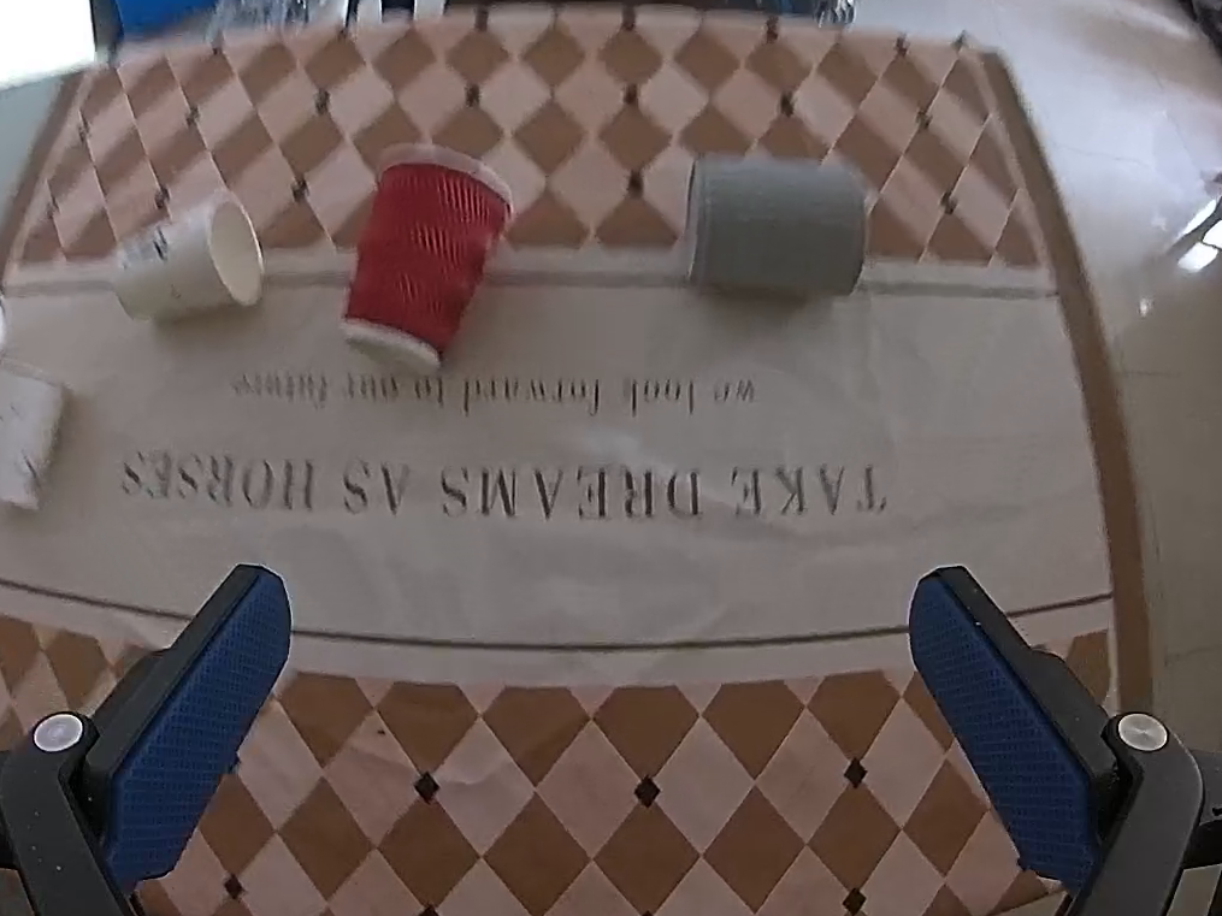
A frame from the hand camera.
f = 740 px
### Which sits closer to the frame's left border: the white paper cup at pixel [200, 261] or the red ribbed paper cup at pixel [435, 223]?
the white paper cup

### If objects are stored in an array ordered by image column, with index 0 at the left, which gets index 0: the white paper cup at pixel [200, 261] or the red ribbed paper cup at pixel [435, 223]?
the white paper cup

